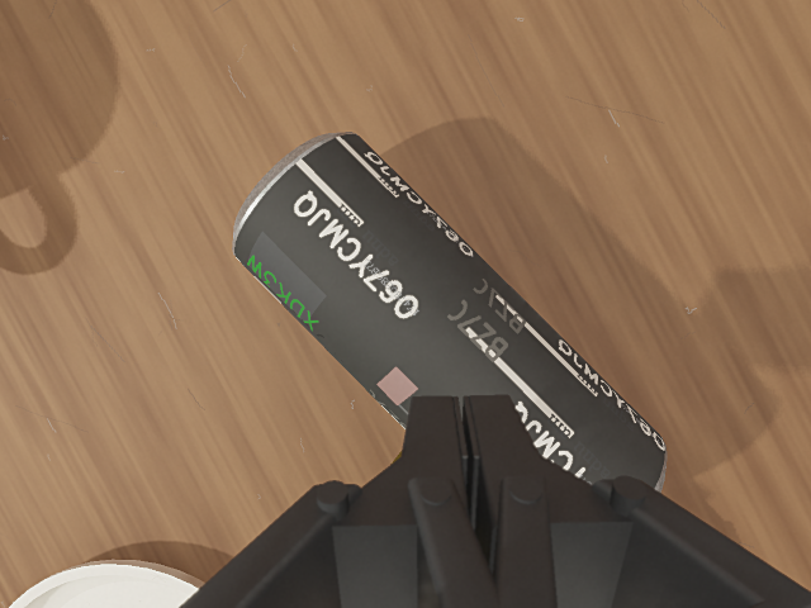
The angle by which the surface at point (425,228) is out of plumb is 37 degrees.
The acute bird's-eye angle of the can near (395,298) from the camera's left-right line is 45 degrees.
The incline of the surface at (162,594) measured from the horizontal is 0 degrees.
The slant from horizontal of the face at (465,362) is 9 degrees.
